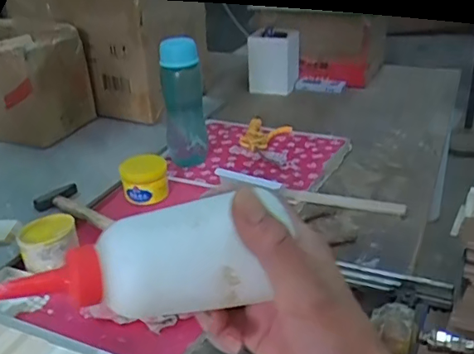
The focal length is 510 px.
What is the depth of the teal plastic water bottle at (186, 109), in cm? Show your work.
Endpoints: (177, 36), (191, 166)
Physical span ~ 26.4 cm
Span in pixels = sqrt((191 - 177)**2 + (166 - 36)**2) = 131 px
Distance from the camera = focal length * physical span / span in pixels = 510 * 26.4 / 131 = 102.8 cm
